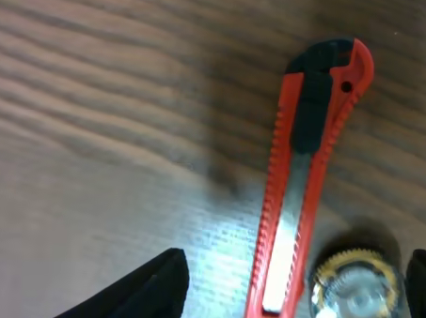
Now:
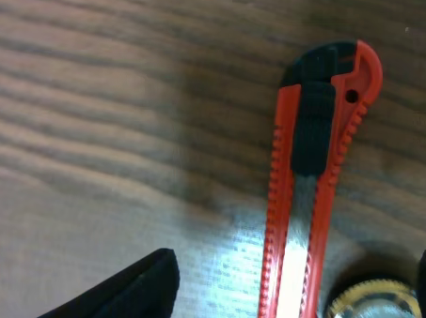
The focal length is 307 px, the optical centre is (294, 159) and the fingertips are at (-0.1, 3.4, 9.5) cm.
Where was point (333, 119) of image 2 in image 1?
[329, 105]
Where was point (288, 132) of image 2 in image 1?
[289, 114]
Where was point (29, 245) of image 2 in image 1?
[42, 203]
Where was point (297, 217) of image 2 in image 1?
[292, 189]
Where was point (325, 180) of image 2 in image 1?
[319, 158]
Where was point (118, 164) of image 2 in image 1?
[133, 134]
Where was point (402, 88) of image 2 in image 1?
[390, 83]
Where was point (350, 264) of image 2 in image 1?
[335, 235]
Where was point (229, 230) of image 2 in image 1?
[230, 199]
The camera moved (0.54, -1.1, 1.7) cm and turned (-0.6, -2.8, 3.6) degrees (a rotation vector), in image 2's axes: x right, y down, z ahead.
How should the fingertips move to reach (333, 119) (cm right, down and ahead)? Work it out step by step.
Match in image 1: (329, 105)
Lens distortion: small
With the camera's turn undone = (329, 105) rotated by (0.6, 2.8, -3.6) degrees = (341, 99)
Disparity in y = 99 - 119 = -20 px
Pixels from centre = 99 - 159 = -60 px
Depth = (focal length * move down - pixels from centre * move ahead) / disparity = (307 * (-1.1) - (-60) * 1.7) / (-20) = (-337.7 - (-102)) / (-20) = -235.7 / (-20) = 11.8 cm
Right of the camera = (x - centre x) * depth / focal length = (333 - 294) * 11.8 / 307 = 1.5 cm
Down from the camera = (y - centre y) * depth / focal length = (119 - 159) * 11.8 / 307 = -1.5 cm
From the fingertips = (right, down, depth) - fingertips = (1.5, -1.5, 11.8) - (-0.1, 3.4, 9.5) = (1.6, -4.9, 2.3) cm
Between the fingers? no
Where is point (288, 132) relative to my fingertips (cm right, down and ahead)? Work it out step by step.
Match in image 1: (289, 114)
Lens distortion: small
With the camera's turn undone = (289, 114) rotated by (0.6, 2.8, -3.6) degrees = (301, 111)
Disparity in y = 111 - 132 = -21 px
Pixels from centre = 111 - 159 = -48 px
Depth = (focal length * move down - pixels from centre * move ahead) / disparity = (307 * (-1.1) - (-48) * 1.7) / (-21) = (-337.7 - (-81.6)) / (-21) = -256.1 / (-21) = 12.2 cm
Right of the camera = (x - centre x) * depth / focal length = (288 - 294) * 12.2 / 307 = -0.2 cm
Down from the camera = (y - centre y) * depth / focal length = (132 - 159) * 12.2 / 307 = -1.1 cm
From the fingertips = (right, down, depth) - fingertips = (-0.2, -1.1, 12.2) - (-0.1, 3.4, 9.5) = (-0.1, -4.5, 2.7) cm
Between the fingers? no
